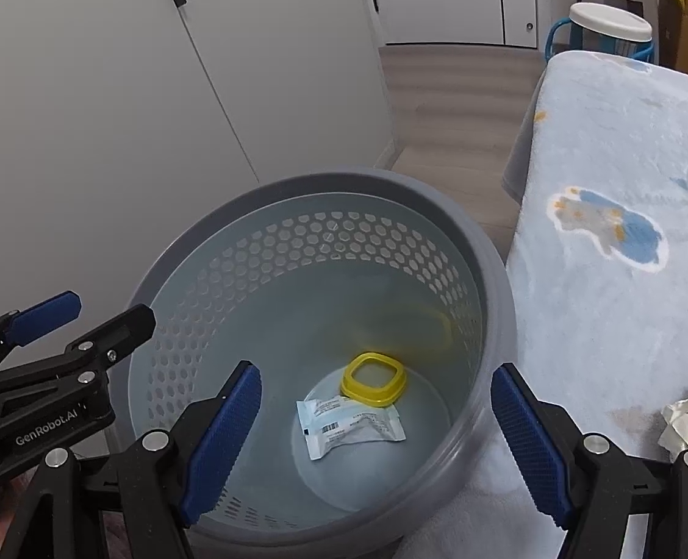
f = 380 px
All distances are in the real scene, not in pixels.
* **point (419, 511) distance from point (105, 381):** 13.0 centimeters
* **nearer to lens (point (133, 46) / point (419, 511)):** point (419, 511)
* **camera-to-point (105, 381) distance:** 11.4 centimeters
